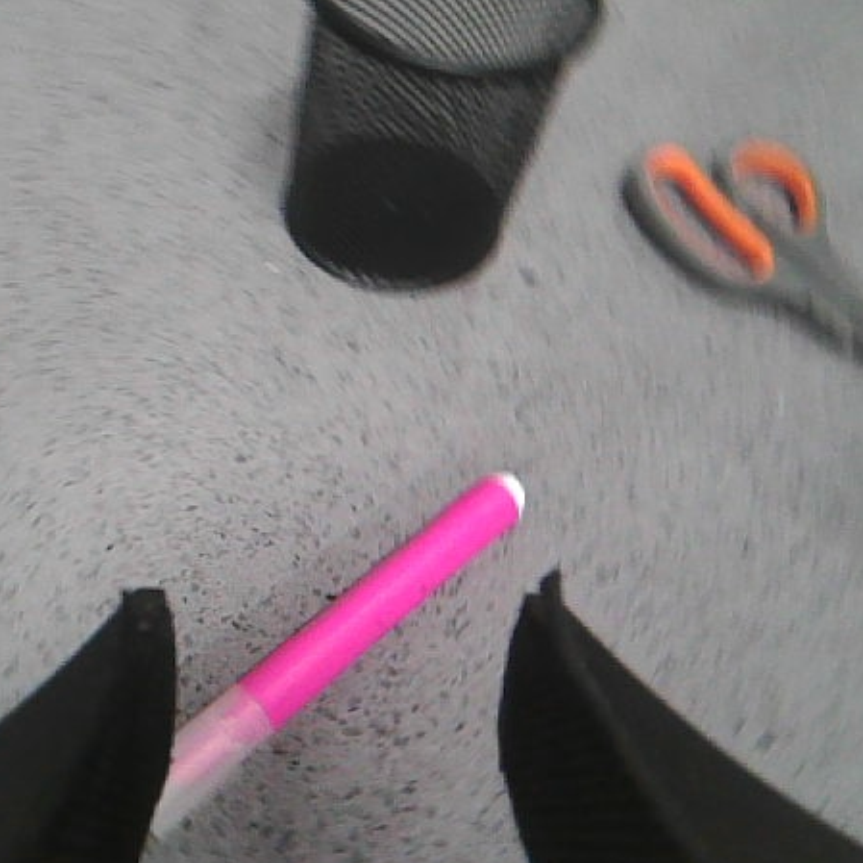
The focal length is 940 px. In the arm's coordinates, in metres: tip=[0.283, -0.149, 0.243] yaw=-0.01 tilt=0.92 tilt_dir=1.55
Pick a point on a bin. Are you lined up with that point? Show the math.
Bin: at (433, 108)
Where the gripper would land, going straight down: (315, 825)
Offset right in the picture ≈ 0.023 m
Offset up in the picture ≈ 0.170 m
Picture right, in the arm's axes = (cos(yaw), sin(yaw)) = (cos(-0.01), sin(-0.01)) = (1.000, -0.010)
Picture up, in the arm's axes = (-sin(yaw), cos(yaw)) = (0.010, 1.000)
Move = offset right × picture right + offset up × picture up = 0.023 × (1.000, -0.010) + 0.170 × (0.010, 1.000) = (0.025, 0.170) m
New position = tip + move = (0.283, -0.149) + (0.025, 0.170) = (0.308, 0.021) m
Distance to move = √(0.025² + 0.170²) = 0.172 m
Lined up (within 0.02 m)? 0.172 ≥ 0.02, so no
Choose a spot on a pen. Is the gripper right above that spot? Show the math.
Pen: at (368, 631)
Where the gripper would land, going straight down: (315, 825)
Offset right in the picture ≈ 0.012 m
Offset up in the picture ≈ 0.044 m
Picture right, in the arm's axes = (cos(yaw), sin(yaw)) = (cos(-0.01), sin(-0.01)) = (1.000, -0.010)
Picture up, in the arm's axes = (-sin(yaw), cos(yaw)) = (0.010, 1.000)
Move = offset right × picture right + offset up × picture up = 0.012 × (1.000, -0.010) + 0.044 × (0.010, 1.000) = (0.012, 0.044) m
New position = tip + move = (0.283, -0.149) + (0.012, 0.044) = (0.295, -0.105) m
Distance to move = √(0.012² + 0.044²) = 0.046 m
Lined up (within 0.02 m)? 0.046 ≥ 0.02, so no
